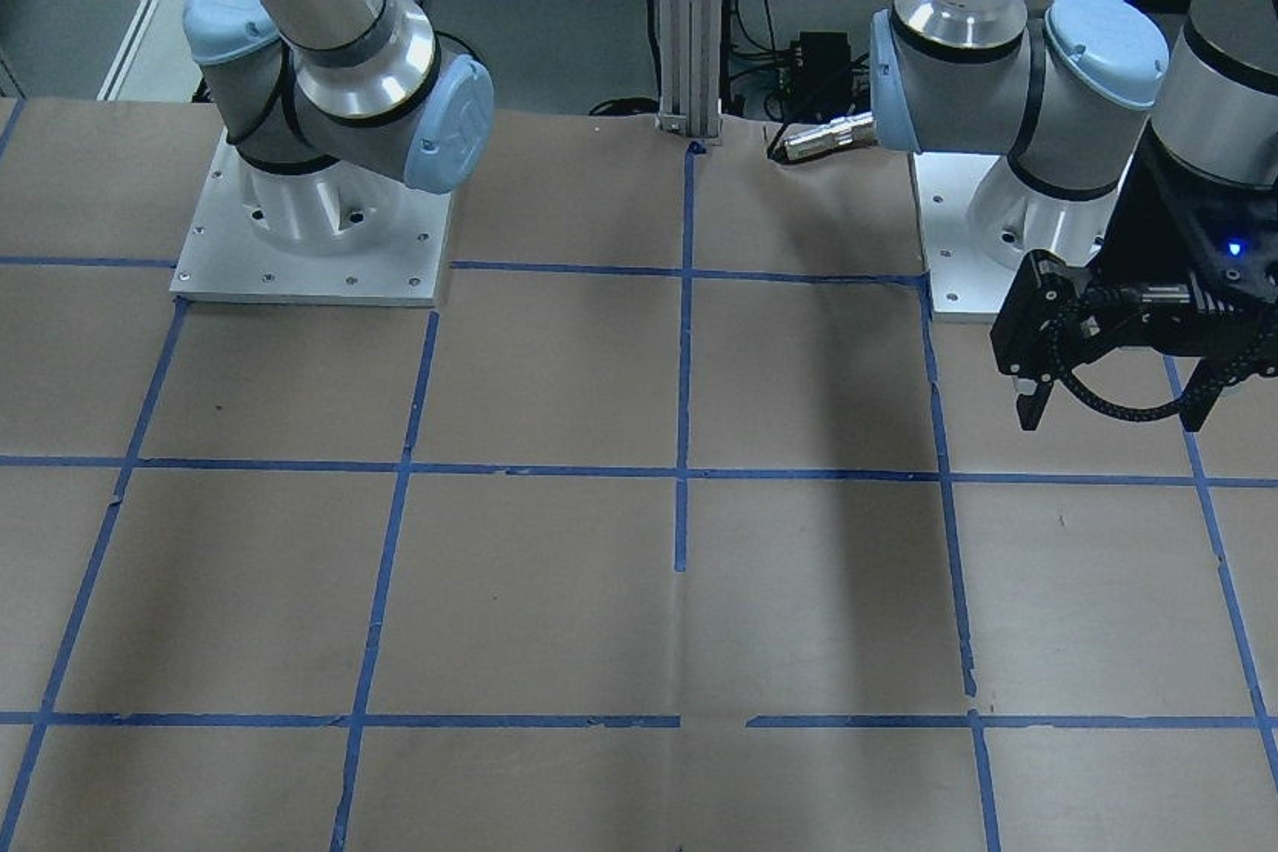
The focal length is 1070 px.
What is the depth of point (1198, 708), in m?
0.875
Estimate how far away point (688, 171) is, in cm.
116.0
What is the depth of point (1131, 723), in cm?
86.9
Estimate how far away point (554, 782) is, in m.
0.827
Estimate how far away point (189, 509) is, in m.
0.929
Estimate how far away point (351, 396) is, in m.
0.995
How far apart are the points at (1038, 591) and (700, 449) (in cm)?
32.8
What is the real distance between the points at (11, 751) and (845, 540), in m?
0.676
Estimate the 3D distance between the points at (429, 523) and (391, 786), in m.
0.238
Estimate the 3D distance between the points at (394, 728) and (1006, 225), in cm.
75.6
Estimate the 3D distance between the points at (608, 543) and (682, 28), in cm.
54.7
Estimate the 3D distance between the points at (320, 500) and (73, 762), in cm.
27.8
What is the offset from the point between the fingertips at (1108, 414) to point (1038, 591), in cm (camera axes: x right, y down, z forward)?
4.8, 10.8, 33.6
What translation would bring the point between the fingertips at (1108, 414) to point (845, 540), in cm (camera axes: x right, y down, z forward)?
-12.0, 6.3, 34.7
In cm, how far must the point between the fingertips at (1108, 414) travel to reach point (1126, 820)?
37.7
